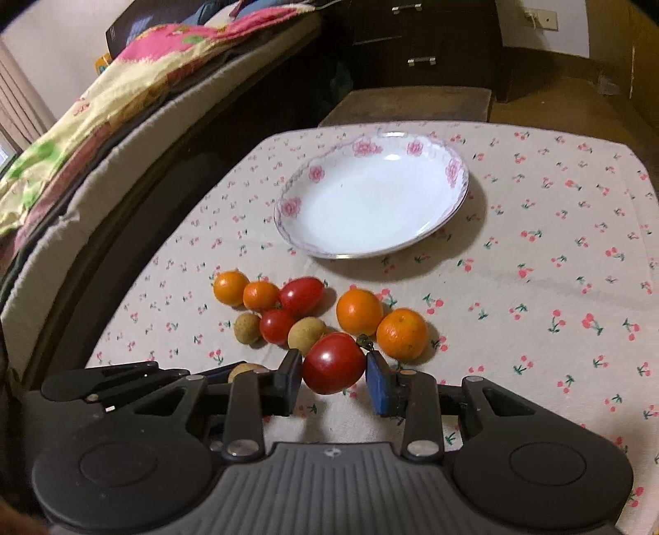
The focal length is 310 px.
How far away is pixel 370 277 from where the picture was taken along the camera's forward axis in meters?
0.253

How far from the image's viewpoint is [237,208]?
1.272 ft

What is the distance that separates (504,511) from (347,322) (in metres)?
0.177

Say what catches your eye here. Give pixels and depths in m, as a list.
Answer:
- white plate (455, 173): 0.255 m
- red tomato (333, 362): 0.133 m
- cherry-print cloth (535, 288): 0.192 m

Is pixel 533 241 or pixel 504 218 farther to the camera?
pixel 504 218

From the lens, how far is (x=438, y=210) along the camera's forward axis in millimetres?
255

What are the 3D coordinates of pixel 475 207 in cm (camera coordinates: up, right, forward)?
(7.4, 13.4, 25.6)

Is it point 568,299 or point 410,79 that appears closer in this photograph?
point 568,299

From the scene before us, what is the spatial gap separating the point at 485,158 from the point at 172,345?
39.0cm

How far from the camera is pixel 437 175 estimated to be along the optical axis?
27.9 centimetres

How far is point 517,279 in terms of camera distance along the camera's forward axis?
0.665 ft

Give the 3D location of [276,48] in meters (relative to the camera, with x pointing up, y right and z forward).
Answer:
(0.606, -0.139, 0.597)

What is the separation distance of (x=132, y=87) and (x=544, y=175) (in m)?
0.671

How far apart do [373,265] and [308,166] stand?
15.3cm

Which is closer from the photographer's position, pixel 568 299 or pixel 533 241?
pixel 568 299

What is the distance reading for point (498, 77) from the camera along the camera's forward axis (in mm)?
711

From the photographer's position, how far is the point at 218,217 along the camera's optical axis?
39.0 cm

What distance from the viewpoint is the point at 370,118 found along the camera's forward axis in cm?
43.5
